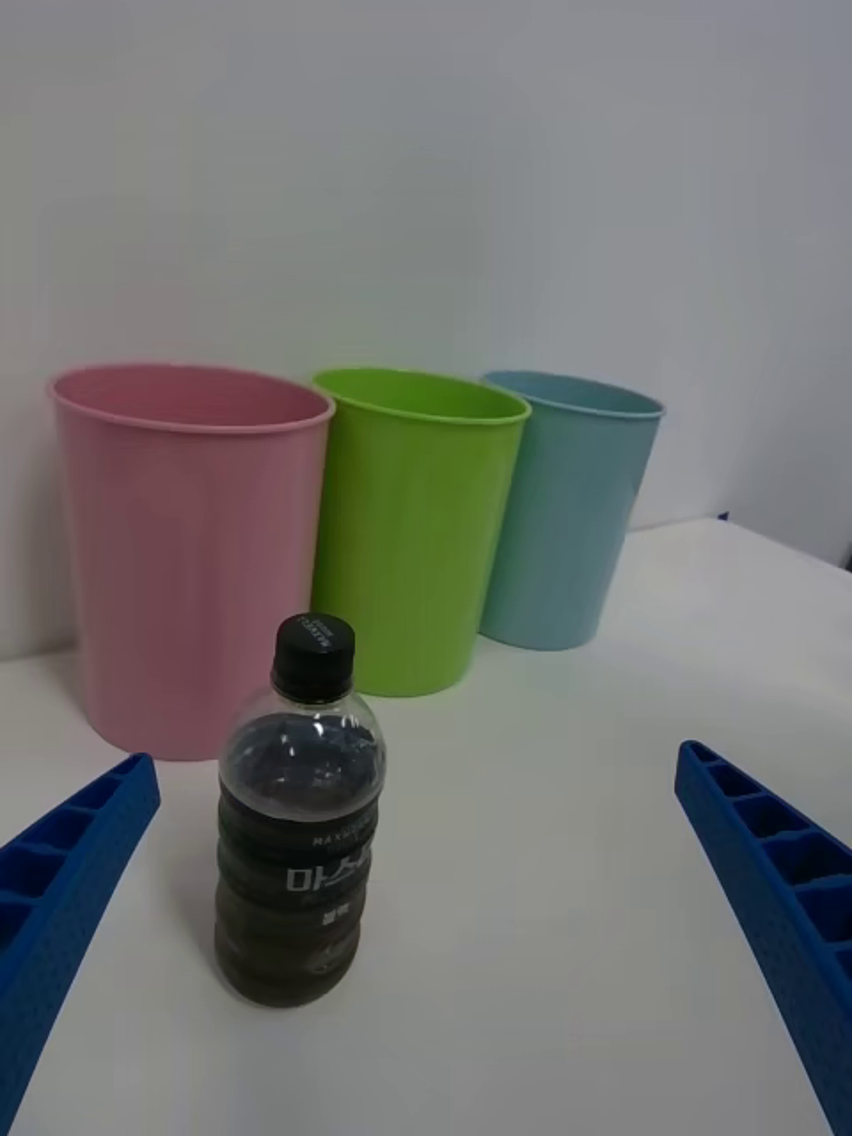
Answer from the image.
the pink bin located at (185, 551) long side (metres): 0.27
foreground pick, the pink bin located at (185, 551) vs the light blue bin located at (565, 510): pink bin
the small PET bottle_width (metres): 0.07
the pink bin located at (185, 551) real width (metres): 0.14
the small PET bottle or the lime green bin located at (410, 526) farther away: lime green bin
